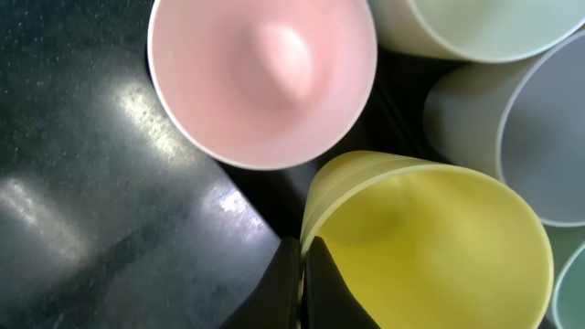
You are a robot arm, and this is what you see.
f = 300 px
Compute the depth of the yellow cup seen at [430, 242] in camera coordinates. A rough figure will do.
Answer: Estimated at 15 cm.
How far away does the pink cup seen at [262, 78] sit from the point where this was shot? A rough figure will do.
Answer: Approximately 17 cm.
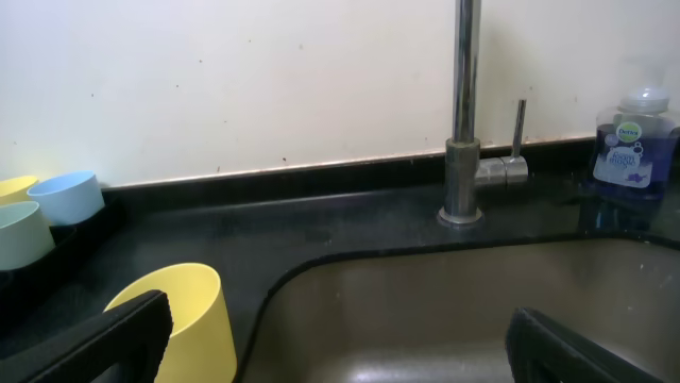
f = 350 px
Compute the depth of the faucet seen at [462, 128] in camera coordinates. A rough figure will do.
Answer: Estimated at 36 cm.
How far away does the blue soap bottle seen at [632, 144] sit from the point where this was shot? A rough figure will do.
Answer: Approximately 39 cm.
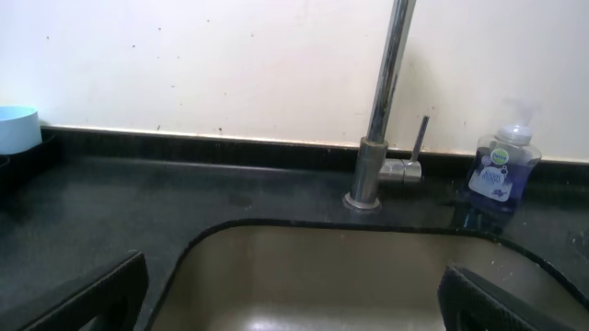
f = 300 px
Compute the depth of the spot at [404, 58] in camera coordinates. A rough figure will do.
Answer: Estimated at 45 cm.
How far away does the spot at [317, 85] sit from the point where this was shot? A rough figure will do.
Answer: Approximately 45 cm.
